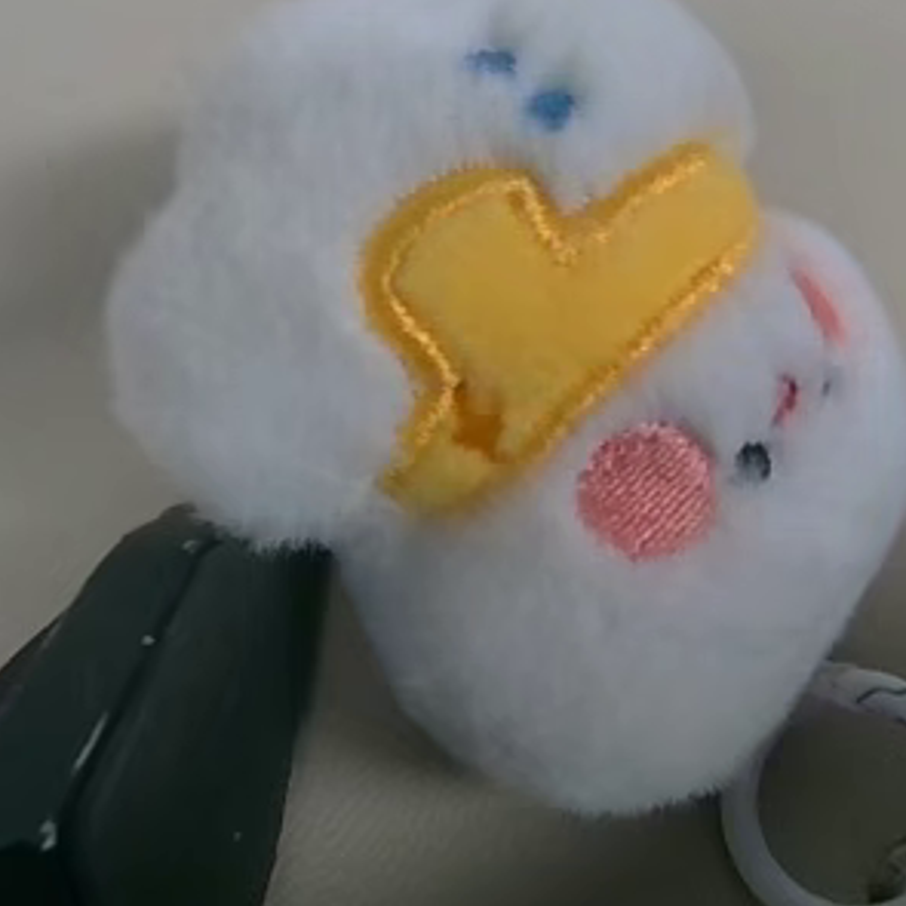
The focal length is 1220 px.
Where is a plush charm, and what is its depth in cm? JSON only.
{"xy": [468, 320], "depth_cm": 8.0}
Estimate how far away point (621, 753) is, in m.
0.084
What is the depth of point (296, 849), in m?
0.096
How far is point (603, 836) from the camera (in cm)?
10.1
